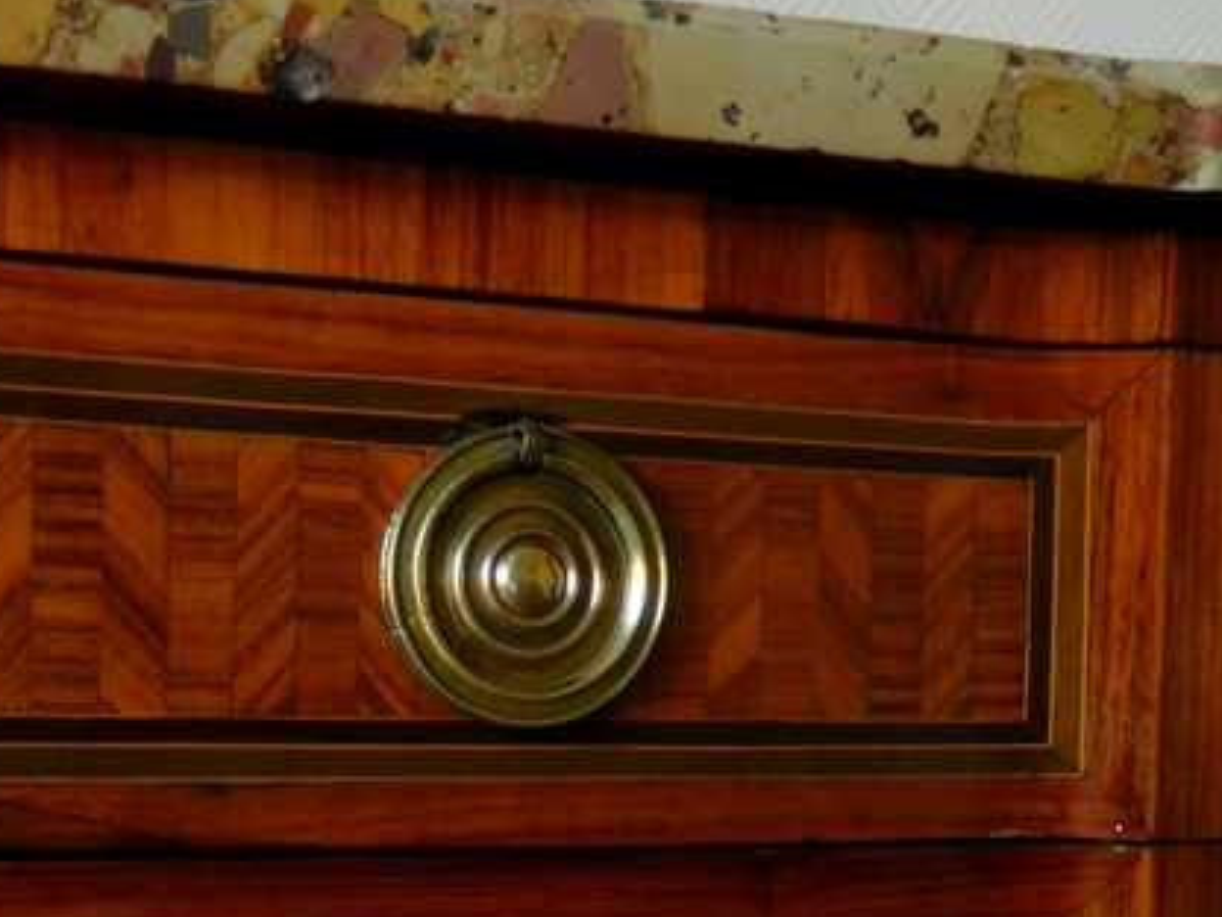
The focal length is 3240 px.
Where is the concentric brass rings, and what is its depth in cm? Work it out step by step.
Position in the image: (524, 574)
Endpoints: (497, 421), (547, 721)
Span in pixels = sqrt((547 - 497)^2 + (721 - 421)^2) = 304 px
True span ≈ 6.6 cm
Depth = focal length * true span / span in pixels = 3240 * 6.6 / 304 = 70.3 cm
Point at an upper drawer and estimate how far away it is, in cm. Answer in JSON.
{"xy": [259, 480], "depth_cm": 69.2}
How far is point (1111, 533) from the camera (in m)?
0.77
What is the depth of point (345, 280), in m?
0.70
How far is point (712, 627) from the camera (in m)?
0.73
